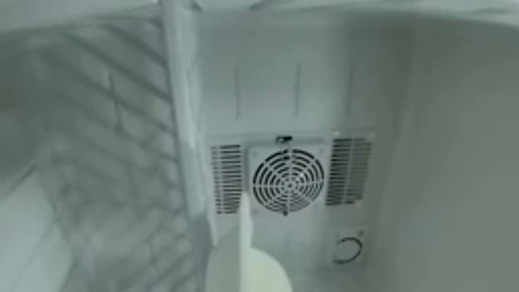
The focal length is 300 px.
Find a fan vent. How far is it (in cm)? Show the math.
Position in the image: (288, 174)
Opposite edges: (263, 204), (313, 155)
Span in pixels = √((313 - 263)² + (204 - 155)²) = 70 px
True span ≈ 7.8 cm
Depth = focal length · true span / span in pixels = 300 · 7.8 / 70 = 33.4 cm
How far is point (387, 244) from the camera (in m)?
0.362
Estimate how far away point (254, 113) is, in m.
0.295
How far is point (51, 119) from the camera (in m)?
0.266
